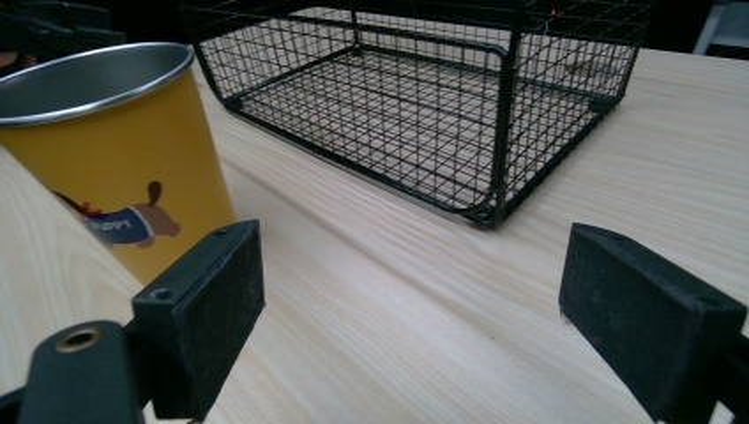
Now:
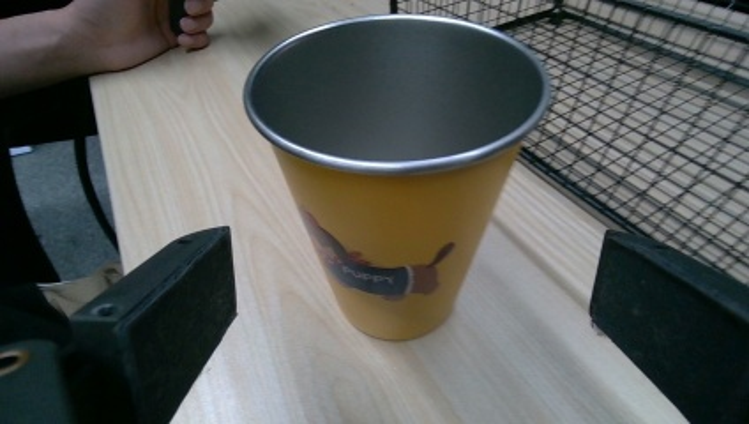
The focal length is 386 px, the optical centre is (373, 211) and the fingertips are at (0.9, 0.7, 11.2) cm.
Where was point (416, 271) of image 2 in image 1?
[141, 210]
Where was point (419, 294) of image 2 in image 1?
[165, 235]
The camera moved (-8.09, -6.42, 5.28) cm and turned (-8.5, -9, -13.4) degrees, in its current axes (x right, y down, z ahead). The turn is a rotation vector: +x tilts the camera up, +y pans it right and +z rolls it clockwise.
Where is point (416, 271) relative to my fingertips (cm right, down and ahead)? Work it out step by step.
Same point in image 1: (141, 210)
Lens distortion: small
Corrected for the turn = (141, 210) rotated by (8.5, 9, 13.4) degrees = (225, 111)
Parallax in x = 225 - 416 = -191 px
Pixels from centre = 225 - 373 = -148 px
Depth = (focal length * move right - pixels from centre * move ahead) / parallax = (386 * (-8.09) - (-148) * 5.28) / (-191) = (-3122.74 - (-781.44)) / (-191) = -2341.3 / (-191) = 12.3 cm
Right of the camera = (x - centre x) * depth / focal length = (416 - 373) * 12.3 / 386 = 1.4 cm
Down from the camera = (y - centre y) * depth / focal length = (271 - 211) * 12.3 / 386 = 1.9 cm
Offset = (right, down, depth) - fingertips = (1.4, 1.9, 12.3) - (0.9, 0.7, 11.2) = (0.5, 1.2, 1.1) cm
Between the fingers? maybe
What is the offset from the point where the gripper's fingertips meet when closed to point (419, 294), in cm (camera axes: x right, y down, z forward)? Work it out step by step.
Same point in image 1: (165, 235)
Lens distortion: small
Corrected for the turn = (165, 235) rotated by (8.5, 9, 13.4) degrees = (242, 139)
Parallax in x = 242 - 419 = -177 px
Pixels from centre = 242 - 373 = -131 px
Depth = (focal length * move right - pixels from centre * move ahead) / parallax = (386 * (-8.09) - (-131) * 5.28) / (-177) = (-3122.74 - (-691.68)) / (-177) = -2431.06 / (-177) = 13.7 cm
Right of the camera = (x - centre x) * depth / focal length = (419 - 373) * 13.7 / 386 = 1.6 cm
Down from the camera = (y - centre y) * depth / focal length = (294 - 211) * 13.7 / 386 = 2.9 cm
Offset = (right, down, depth) - fingertips = (1.6, 2.9, 13.7) - (0.9, 0.7, 11.2) = (0.7, 2.2, 2.5) cm
Between the fingers? no
